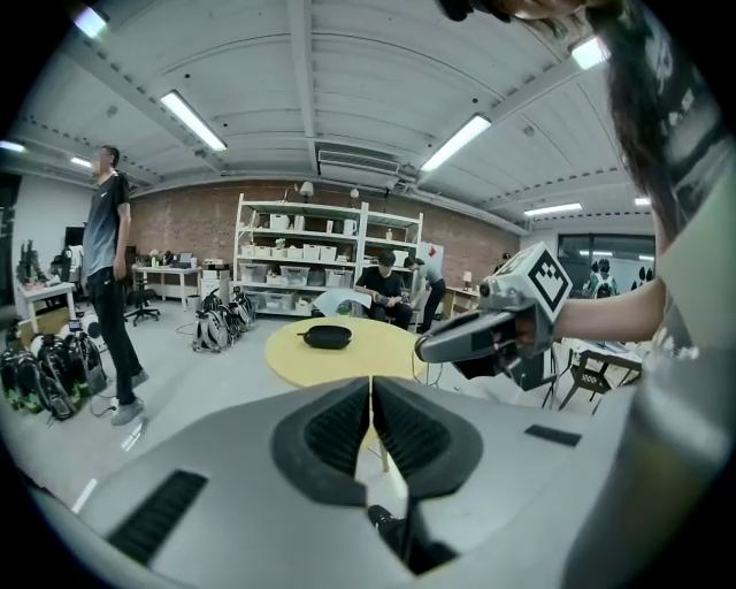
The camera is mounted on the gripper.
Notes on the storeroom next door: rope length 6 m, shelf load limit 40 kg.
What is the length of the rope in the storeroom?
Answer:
The rope is 6 m long.
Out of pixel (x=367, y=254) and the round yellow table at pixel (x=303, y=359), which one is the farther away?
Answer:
pixel (x=367, y=254)
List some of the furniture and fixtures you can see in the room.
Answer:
Shelves, tables, chairs, ceiling lights
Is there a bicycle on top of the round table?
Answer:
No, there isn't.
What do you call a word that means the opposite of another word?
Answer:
A word with the opposite meaning is called an antonym.
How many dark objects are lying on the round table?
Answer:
One
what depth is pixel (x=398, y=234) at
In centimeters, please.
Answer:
330
